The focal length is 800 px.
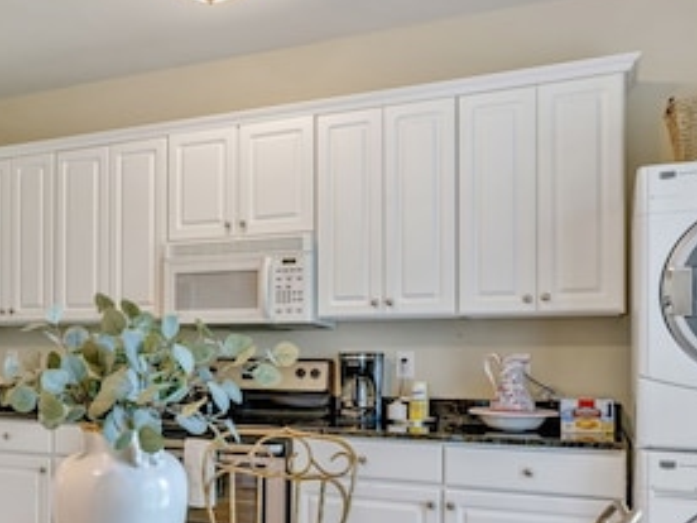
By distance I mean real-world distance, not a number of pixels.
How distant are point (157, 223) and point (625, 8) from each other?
84.2 inches

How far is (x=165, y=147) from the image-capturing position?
376 cm

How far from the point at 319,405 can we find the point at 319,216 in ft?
2.80

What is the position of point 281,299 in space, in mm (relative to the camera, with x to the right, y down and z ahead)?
(-298, 168, 3486)

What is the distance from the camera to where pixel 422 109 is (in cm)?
347

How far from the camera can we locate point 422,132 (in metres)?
3.46

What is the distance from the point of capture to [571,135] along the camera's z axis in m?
3.31

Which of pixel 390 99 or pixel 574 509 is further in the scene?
pixel 390 99

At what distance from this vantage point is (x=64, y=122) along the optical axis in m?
4.31

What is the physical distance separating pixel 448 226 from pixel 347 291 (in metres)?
0.49

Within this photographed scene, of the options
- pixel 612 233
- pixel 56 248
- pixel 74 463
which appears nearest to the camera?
pixel 74 463

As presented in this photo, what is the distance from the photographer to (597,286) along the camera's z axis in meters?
3.23

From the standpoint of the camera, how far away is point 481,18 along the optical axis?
12.4 feet

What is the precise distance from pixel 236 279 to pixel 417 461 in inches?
45.1

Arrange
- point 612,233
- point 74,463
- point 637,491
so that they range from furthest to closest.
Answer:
point 612,233 > point 637,491 > point 74,463

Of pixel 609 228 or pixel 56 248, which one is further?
pixel 56 248

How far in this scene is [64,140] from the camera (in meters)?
3.90

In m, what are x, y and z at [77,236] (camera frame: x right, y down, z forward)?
(-1.35, -0.13, 3.84)

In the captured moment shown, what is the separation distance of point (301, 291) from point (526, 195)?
957 millimetres

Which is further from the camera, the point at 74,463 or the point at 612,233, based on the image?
the point at 612,233

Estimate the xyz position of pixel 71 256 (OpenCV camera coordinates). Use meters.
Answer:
(-1.38, -0.03, 3.84)

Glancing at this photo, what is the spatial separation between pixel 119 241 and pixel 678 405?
243 centimetres

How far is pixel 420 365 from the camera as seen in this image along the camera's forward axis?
3665 millimetres
